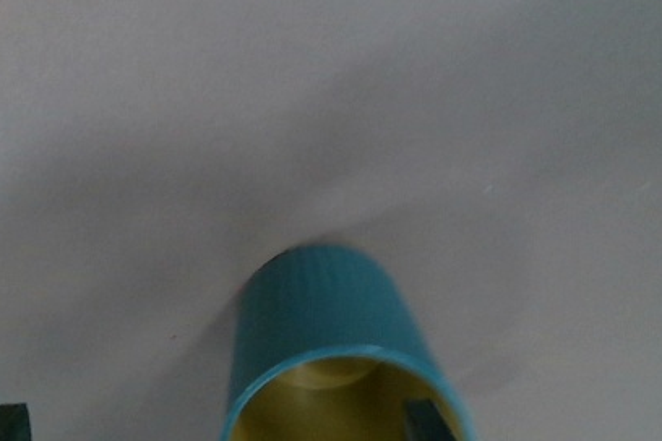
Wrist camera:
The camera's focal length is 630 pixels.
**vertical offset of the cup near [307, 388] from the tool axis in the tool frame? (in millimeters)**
47 millimeters down

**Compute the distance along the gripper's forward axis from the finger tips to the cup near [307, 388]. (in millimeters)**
116 millimeters

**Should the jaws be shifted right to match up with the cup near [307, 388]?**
Yes

